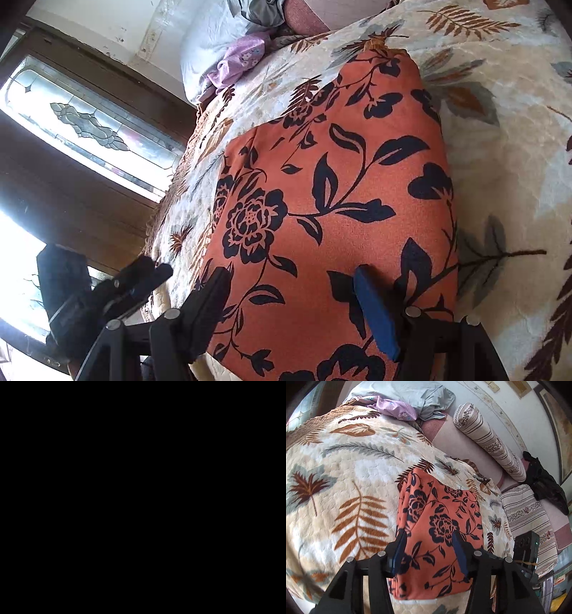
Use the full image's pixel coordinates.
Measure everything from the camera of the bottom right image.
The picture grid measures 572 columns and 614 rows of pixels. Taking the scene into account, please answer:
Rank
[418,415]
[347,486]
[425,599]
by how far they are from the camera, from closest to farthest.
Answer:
1. [425,599]
2. [347,486]
3. [418,415]

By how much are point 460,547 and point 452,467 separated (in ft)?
1.59

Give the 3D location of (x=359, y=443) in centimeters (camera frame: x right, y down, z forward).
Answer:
(-21.0, -18.4, 24.3)

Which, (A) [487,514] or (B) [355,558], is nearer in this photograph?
(B) [355,558]

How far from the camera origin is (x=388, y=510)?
206 mm

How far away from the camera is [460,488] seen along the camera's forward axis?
1.443 feet

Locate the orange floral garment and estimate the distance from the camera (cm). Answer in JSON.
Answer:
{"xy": [439, 533], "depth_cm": 20.2}

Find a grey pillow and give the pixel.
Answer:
(410, 393)

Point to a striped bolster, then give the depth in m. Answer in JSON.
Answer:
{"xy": [487, 438], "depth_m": 0.466}

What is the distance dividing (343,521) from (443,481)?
33.7cm

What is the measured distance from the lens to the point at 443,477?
15.86 inches

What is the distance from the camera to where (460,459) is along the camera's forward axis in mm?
630

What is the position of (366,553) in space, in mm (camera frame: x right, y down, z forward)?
(-95, 75, 137)

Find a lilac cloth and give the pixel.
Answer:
[393,410]

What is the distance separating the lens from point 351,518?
149 mm

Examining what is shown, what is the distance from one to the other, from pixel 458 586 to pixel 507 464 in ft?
2.53

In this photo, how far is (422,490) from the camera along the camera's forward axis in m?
0.23

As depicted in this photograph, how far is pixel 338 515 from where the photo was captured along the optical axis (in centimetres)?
13.5

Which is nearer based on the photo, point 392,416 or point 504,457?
point 392,416

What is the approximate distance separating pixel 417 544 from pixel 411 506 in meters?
0.07

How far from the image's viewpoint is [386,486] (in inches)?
9.17
